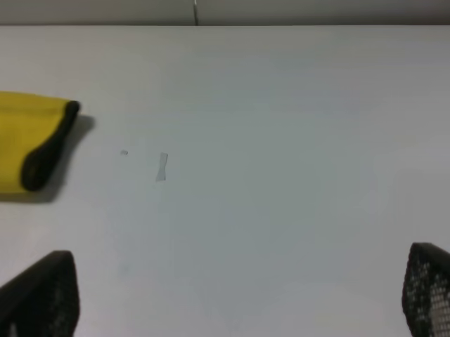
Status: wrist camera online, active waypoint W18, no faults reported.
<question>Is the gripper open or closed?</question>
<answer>Open</answer>
<question>If I wanted my jaws lined up with the point @ column 29, row 140, how far would I slide sideways?</question>
<answer>Left 22.3 centimetres</answer>
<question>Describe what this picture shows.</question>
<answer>A mostly bare, pale surface with a yellow item with a black edge at the left and dark, textured gripper tips in the lower corners.</answer>
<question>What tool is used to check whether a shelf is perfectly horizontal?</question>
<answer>A spirit level</answer>
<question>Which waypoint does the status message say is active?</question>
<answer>W18</answer>
<question>How far ahead, along the approach direction, is the point @ column 29, row 140 from the gripper fingers?</question>
<answer>36.2 centimetres</answer>
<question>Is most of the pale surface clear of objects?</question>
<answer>Yes, most of it is clear.</answer>
